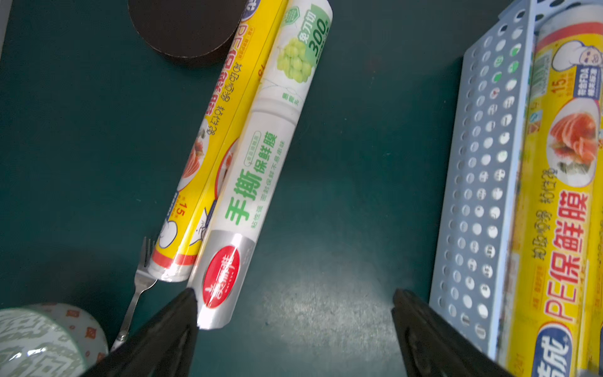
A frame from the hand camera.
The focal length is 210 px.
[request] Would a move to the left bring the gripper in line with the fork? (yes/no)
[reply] yes
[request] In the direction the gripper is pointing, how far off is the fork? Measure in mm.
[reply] roughly 91 mm
